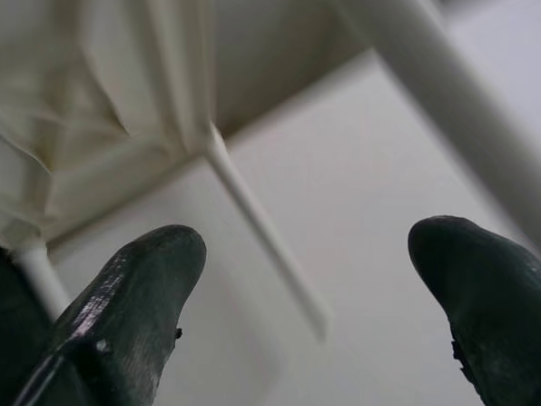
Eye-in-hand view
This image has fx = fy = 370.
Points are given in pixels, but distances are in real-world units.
Question: Point [530, 312] to point [95, 366], how far? Tell me briefly.
Answer: Somewhere around 7.1 centimetres.

Question: Does point [530, 312] fall at a range of less than 10 centimetres from the camera?
Answer: Yes

Question: 4 centimetres — is point [502, 321] closer than that to the camera?
Answer: No

